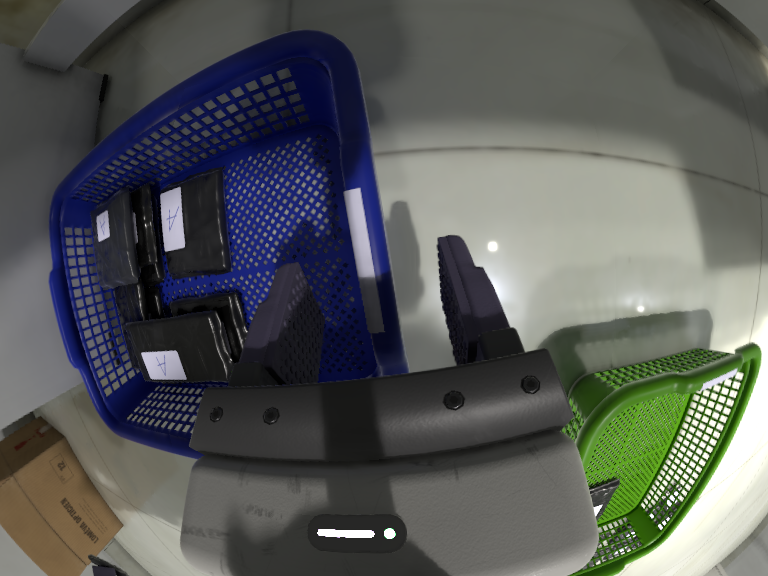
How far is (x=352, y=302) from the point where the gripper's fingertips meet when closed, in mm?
93

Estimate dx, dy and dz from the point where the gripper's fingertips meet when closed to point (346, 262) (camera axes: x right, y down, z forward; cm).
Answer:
(-2.3, -1.6, 8.4)

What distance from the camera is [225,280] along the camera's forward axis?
0.23m

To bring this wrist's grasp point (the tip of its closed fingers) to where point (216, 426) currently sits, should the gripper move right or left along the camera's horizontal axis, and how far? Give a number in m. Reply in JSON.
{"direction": "left", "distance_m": 0.039}

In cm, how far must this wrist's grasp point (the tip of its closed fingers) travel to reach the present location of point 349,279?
8.9

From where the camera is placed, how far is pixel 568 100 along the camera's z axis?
174mm

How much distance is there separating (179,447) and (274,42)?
293 millimetres

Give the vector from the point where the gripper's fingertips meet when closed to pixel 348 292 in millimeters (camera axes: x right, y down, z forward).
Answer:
(-22, 6, 89)

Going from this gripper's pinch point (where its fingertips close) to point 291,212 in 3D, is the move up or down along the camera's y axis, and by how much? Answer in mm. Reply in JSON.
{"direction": "up", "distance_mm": 55}

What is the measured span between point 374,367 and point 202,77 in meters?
0.24

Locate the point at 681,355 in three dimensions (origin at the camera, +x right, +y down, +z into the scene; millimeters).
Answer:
(313, 71, 191)

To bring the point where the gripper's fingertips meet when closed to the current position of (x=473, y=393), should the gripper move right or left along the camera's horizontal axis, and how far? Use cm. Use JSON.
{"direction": "right", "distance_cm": 2.4}

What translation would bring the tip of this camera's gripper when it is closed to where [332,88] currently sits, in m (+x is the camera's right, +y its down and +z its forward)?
(-0.022, -0.098, -0.007)

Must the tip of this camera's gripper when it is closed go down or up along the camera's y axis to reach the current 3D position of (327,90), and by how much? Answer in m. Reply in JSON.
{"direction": "up", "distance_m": 0.115}

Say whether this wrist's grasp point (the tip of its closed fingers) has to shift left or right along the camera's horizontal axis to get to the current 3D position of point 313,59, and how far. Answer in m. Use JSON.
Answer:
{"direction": "left", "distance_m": 0.034}

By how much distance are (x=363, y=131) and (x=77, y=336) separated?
0.34 metres

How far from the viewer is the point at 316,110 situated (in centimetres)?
17.8

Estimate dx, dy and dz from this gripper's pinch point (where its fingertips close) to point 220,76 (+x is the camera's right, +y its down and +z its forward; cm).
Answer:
(-9.1, -12.0, -0.9)

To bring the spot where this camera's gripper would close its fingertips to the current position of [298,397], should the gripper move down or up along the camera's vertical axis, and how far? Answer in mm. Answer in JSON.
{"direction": "down", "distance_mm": 29}

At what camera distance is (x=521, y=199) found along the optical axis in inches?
7.75
